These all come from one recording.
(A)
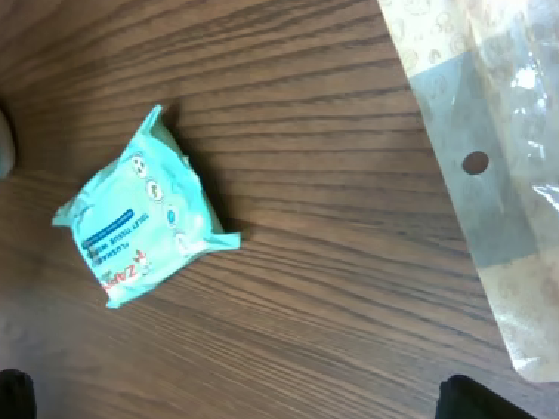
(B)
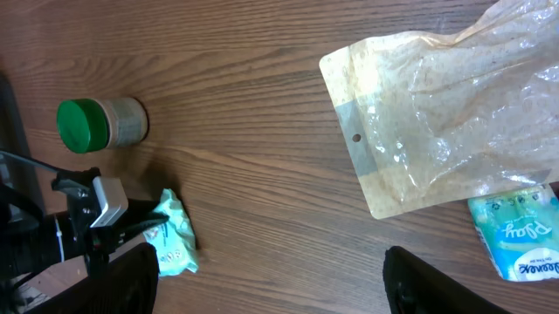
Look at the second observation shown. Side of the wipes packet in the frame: right.
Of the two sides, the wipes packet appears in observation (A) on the left.
